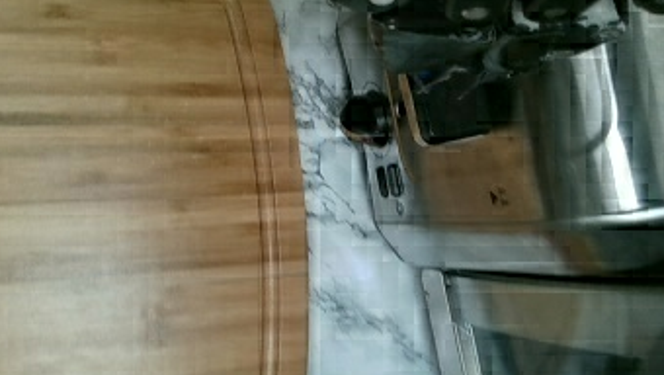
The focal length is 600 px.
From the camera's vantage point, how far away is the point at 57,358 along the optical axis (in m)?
0.29

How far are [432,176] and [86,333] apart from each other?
0.590 ft

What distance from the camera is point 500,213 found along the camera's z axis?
0.721ft

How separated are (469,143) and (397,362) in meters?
0.18

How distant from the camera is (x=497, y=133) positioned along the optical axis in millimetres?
213

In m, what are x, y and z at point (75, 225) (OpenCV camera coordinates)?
(-0.124, 0.018, 0.292)

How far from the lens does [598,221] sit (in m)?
0.20

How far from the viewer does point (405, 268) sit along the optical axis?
0.36 meters

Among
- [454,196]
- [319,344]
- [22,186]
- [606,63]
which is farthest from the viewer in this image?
[319,344]

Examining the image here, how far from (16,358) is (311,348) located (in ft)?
0.48

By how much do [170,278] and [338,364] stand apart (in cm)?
11.0

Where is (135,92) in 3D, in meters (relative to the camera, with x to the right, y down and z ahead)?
(-0.098, -0.048, 0.305)

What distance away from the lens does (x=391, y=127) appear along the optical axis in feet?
0.97

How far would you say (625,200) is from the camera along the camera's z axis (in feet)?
0.63

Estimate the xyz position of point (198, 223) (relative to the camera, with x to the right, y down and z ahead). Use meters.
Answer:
(-0.069, 0.019, 0.310)

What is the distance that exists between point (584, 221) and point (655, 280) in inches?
1.49

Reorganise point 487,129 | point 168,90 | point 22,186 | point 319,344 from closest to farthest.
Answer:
1. point 487,129
2. point 22,186
3. point 168,90
4. point 319,344

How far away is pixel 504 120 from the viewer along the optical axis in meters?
0.21

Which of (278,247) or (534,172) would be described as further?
(278,247)

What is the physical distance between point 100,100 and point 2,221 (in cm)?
7.3

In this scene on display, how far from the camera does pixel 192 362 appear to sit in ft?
0.99

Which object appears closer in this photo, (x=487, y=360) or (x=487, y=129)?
(x=487, y=129)

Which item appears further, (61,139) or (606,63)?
(61,139)
